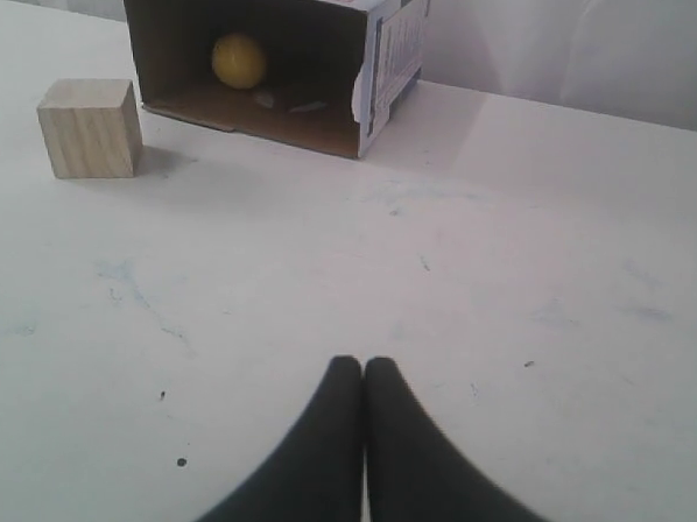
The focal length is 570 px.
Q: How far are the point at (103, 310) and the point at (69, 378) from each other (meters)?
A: It comes to 0.057 meters.
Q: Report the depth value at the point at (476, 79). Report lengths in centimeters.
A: Depth: 77.1 centimeters.
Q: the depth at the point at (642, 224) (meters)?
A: The point at (642, 224) sits about 0.492 meters away.
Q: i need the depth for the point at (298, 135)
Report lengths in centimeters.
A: Approximately 57.9 centimeters.
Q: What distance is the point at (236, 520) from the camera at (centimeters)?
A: It's 6.9 centimeters away.
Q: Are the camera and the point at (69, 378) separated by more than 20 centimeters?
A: yes
